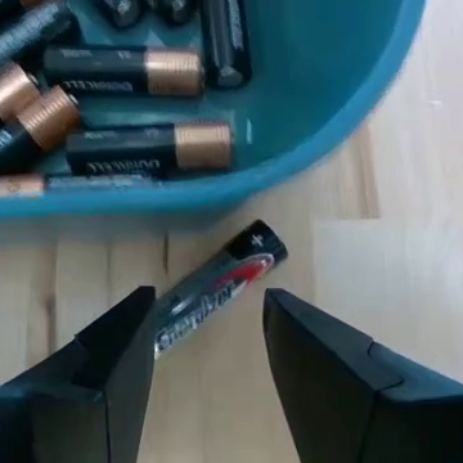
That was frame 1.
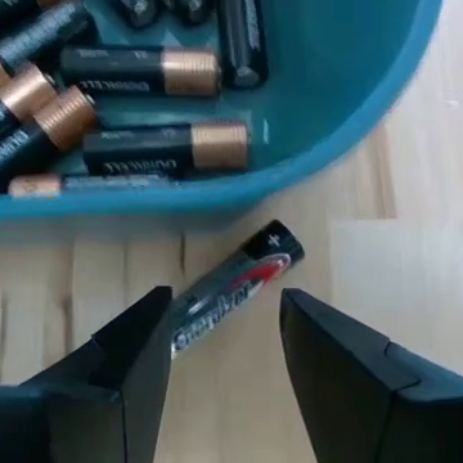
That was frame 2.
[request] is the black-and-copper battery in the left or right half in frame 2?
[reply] Left.
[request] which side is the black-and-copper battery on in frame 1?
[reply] Left.
